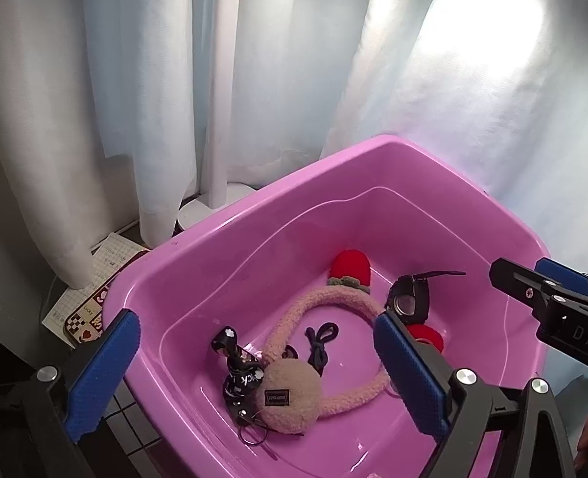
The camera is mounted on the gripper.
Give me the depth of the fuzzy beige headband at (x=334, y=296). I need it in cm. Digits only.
36
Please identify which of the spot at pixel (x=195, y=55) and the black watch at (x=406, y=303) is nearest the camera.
spot at pixel (x=195, y=55)
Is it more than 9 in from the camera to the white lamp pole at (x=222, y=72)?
yes
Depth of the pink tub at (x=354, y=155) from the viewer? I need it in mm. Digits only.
283
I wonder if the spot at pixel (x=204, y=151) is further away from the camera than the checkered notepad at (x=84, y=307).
yes
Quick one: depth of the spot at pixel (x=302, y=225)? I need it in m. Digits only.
0.28
